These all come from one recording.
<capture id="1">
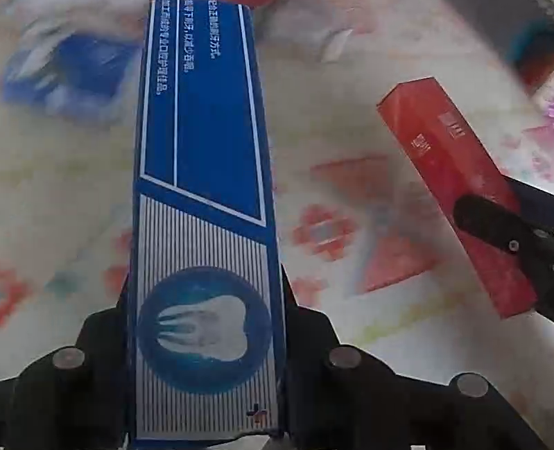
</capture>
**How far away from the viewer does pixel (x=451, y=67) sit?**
About 36.1 cm

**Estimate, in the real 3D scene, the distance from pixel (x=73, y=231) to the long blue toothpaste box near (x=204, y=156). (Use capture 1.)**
About 12.0 cm

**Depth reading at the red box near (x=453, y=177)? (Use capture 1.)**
About 20.2 cm

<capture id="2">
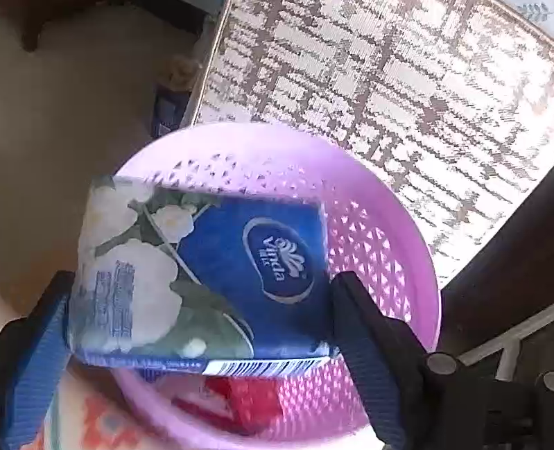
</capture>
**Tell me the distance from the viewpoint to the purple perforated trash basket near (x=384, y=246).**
About 30.7 cm

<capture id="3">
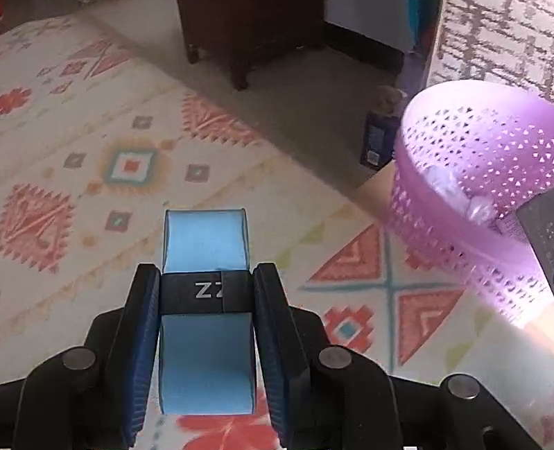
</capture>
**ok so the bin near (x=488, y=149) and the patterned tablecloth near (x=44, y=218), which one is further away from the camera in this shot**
The bin

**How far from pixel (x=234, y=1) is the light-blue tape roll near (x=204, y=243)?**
About 152.9 cm

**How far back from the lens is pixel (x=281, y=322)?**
About 8.8 cm

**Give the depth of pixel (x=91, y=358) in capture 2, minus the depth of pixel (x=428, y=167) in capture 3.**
-33.8 cm

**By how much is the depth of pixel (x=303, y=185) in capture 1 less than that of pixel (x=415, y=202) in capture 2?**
24.3 cm

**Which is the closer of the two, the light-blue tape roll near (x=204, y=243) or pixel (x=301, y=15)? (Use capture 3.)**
The light-blue tape roll near (x=204, y=243)

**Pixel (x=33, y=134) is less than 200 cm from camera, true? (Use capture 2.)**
Yes

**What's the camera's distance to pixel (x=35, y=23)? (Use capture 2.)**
About 122.8 cm

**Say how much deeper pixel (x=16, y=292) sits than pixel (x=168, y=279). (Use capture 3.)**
About 14.4 cm

